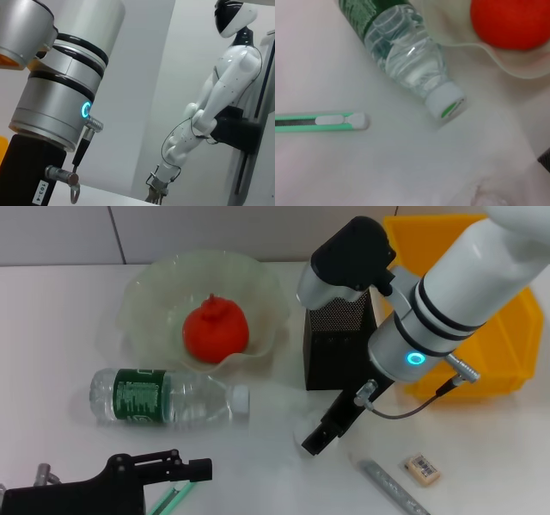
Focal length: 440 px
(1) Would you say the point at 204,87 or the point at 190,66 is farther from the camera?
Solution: point at 190,66
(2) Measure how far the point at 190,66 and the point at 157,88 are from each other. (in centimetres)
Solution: 23
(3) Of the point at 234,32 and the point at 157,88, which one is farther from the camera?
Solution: point at 157,88
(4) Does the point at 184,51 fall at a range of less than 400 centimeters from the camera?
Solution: yes
